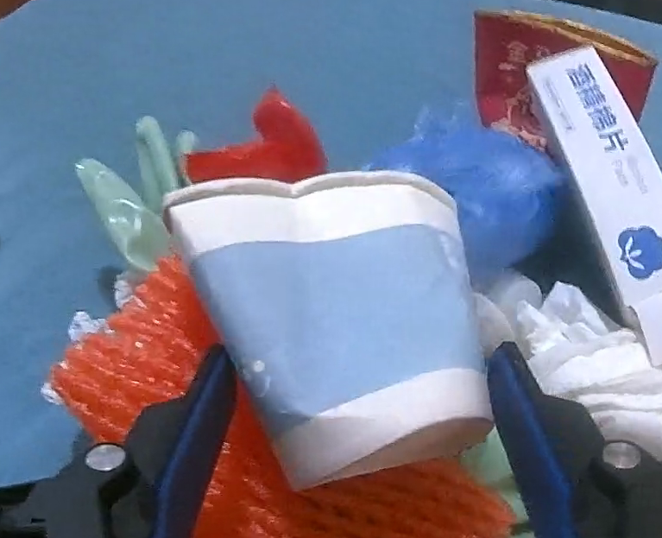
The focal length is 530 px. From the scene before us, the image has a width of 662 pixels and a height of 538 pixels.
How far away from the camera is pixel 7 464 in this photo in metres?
0.206

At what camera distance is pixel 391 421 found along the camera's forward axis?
9.9cm

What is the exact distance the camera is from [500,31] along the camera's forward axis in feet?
0.772

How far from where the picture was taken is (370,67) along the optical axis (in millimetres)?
366

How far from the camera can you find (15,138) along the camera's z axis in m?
0.424

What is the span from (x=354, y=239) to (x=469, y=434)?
0.052 meters

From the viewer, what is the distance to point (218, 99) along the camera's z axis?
37.8 centimetres

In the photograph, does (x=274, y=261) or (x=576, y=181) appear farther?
(x=576, y=181)

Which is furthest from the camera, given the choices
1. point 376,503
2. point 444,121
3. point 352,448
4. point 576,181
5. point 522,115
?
point 444,121

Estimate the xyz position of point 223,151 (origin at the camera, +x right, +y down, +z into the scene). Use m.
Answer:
(-0.040, -0.043, 0.191)

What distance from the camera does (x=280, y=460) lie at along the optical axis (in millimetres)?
107

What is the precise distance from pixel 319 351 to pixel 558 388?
7.5 centimetres

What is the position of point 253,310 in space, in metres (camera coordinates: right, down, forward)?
(-0.016, 0.009, 0.111)

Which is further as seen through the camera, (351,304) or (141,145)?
(141,145)

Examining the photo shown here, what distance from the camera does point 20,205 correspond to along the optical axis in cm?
34.5

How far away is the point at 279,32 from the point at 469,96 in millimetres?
209

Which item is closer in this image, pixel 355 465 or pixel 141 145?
pixel 355 465

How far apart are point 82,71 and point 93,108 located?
112mm

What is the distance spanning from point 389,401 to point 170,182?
0.170 meters

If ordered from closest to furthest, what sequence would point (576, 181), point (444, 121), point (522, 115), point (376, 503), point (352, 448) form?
point (352, 448) → point (376, 503) → point (576, 181) → point (522, 115) → point (444, 121)

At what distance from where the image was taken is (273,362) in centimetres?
10.6

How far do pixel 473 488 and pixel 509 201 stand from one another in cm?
9.6

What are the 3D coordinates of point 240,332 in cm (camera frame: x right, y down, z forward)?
(-1.9, 1.3, 10.9)
